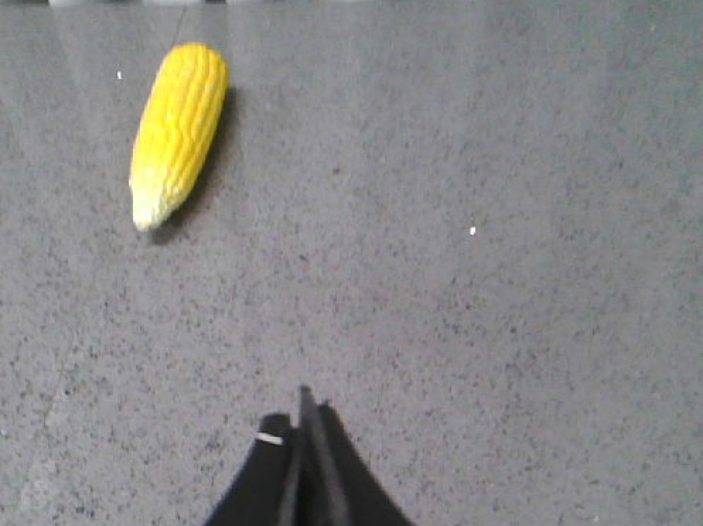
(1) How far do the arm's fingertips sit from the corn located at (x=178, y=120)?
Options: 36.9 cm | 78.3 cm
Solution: 36.9 cm
